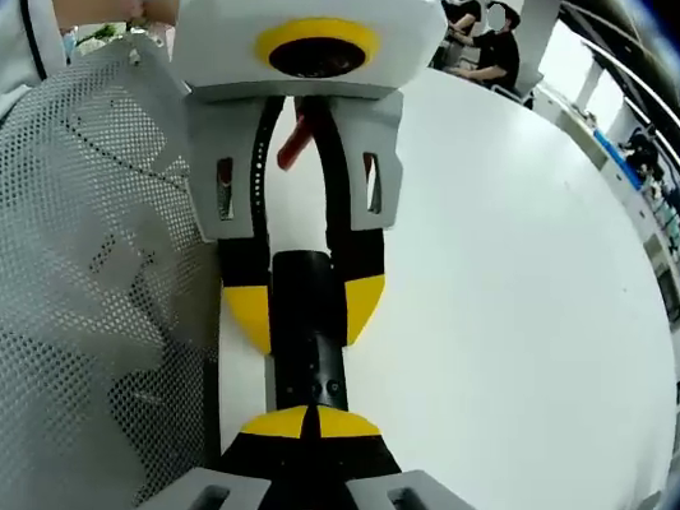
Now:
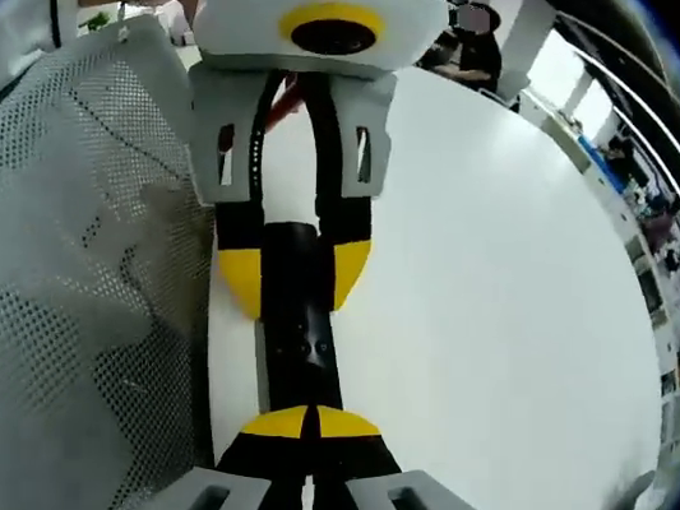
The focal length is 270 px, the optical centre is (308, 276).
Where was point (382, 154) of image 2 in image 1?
[393, 182]
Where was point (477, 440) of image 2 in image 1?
[488, 467]
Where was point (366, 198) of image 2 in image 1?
[378, 230]
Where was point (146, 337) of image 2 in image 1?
[158, 363]
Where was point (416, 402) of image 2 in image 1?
[427, 432]
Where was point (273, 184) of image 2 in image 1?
[285, 208]
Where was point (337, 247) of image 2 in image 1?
[348, 284]
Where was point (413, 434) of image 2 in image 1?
[422, 463]
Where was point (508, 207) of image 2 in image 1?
[528, 215]
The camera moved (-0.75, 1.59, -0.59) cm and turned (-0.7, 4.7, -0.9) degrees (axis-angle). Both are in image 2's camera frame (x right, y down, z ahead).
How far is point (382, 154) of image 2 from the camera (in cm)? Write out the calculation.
In image 1: (393, 182)
Lens distortion: too large to triangulate
Depth ≈ 12.2 cm
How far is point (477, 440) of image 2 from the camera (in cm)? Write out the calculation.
In image 1: (488, 467)
Lens distortion: too large to triangulate
Depth ≈ 13.3 cm
